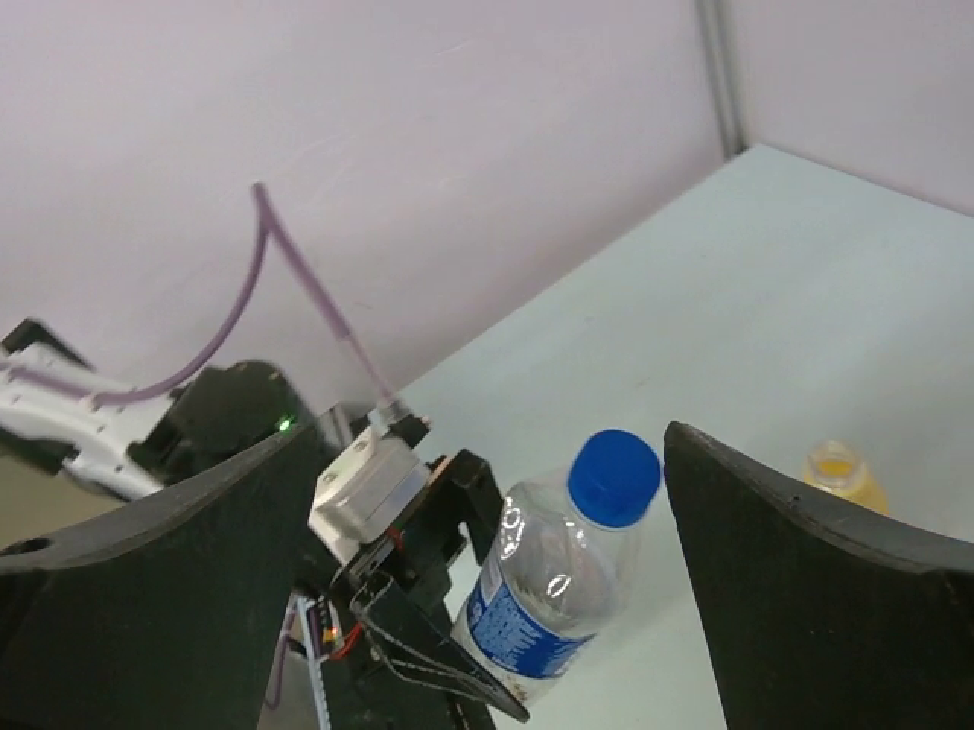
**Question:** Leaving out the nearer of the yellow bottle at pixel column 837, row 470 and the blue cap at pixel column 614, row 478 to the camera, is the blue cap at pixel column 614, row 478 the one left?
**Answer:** no

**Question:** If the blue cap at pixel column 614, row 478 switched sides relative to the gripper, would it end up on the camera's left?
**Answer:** yes

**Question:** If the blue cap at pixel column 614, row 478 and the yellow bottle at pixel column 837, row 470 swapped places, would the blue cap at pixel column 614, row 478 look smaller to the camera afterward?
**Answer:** yes

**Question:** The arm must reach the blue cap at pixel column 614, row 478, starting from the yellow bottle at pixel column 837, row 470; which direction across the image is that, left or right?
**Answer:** left

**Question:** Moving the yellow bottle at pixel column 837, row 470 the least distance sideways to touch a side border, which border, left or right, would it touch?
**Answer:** right

